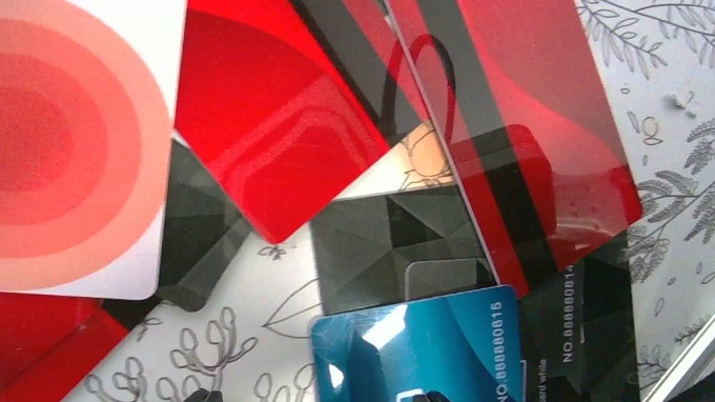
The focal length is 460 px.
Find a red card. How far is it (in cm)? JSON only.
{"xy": [277, 126], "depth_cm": 9.7}
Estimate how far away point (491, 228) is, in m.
0.115
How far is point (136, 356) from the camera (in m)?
0.093
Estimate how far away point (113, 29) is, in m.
0.085
